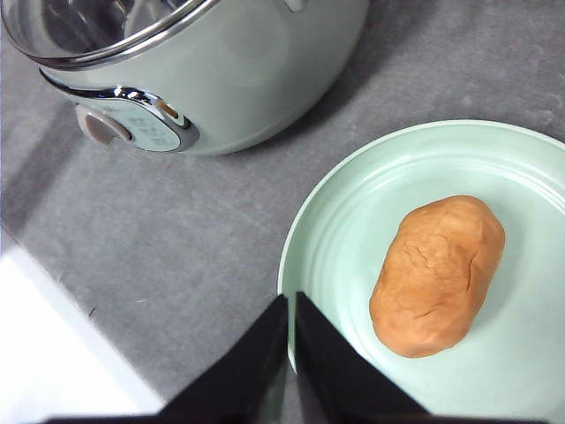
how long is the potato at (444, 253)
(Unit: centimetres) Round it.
9 centimetres.

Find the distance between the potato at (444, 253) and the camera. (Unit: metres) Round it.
0.19 metres.

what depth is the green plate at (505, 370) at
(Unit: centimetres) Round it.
22 centimetres.

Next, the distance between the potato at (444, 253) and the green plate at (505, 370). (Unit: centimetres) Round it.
8 centimetres.

